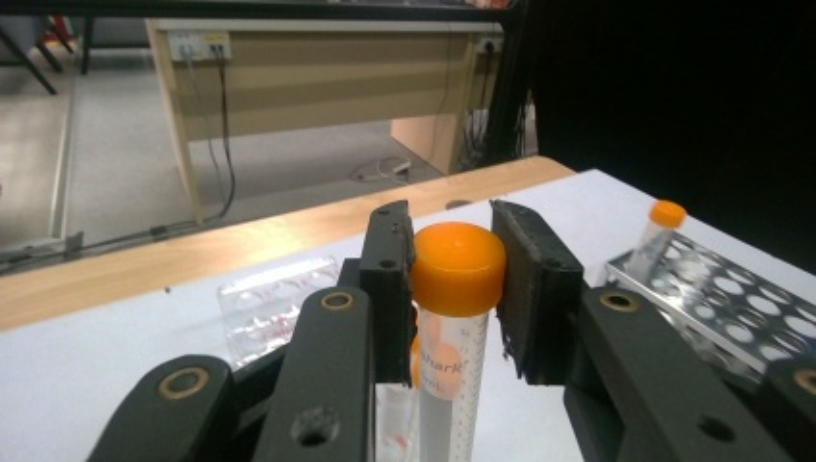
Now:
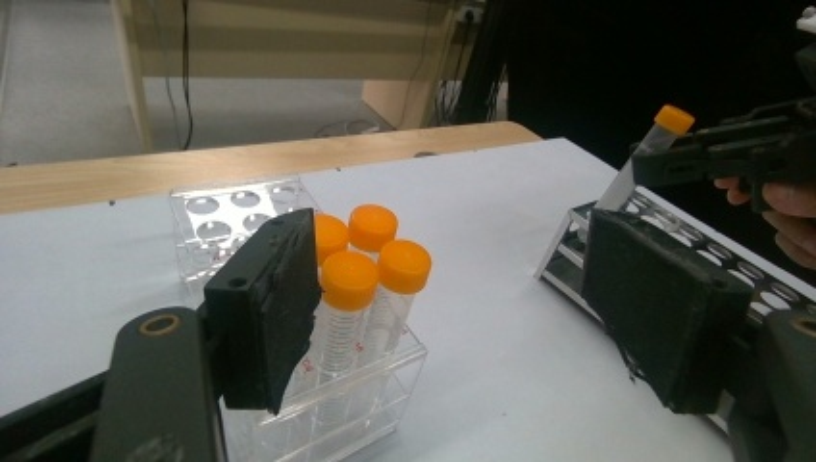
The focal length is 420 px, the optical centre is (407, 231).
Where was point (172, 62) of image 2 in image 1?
[213, 125]
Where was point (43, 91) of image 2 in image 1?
[104, 162]
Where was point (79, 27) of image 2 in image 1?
[132, 100]
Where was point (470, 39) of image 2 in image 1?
[492, 68]
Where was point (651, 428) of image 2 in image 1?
out of view
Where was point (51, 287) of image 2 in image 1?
[118, 383]
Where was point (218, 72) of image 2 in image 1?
[255, 129]
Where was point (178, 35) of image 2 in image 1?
[217, 101]
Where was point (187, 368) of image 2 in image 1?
on the gripper
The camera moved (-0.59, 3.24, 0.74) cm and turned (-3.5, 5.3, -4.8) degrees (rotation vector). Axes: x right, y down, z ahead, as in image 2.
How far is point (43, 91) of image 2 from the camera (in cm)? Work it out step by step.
Match in image 1: (104, 162)
Lens distortion: small
Without the rotation = (104, 162) rotated by (3.5, -5.3, 4.8) degrees = (44, 100)
Parallax in y = 100 - 91 = 9 px, too small to triangulate
Depth by eye ≈ 178.9 cm
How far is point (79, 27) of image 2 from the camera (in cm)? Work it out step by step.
Match in image 1: (132, 100)
Lens distortion: small
Without the rotation = (132, 100) rotated by (3.5, -5.3, 4.8) degrees = (80, 34)
Parallax in y = 34 - 27 = 7 px, too small to triangulate
Depth by eye ≈ 242.6 cm
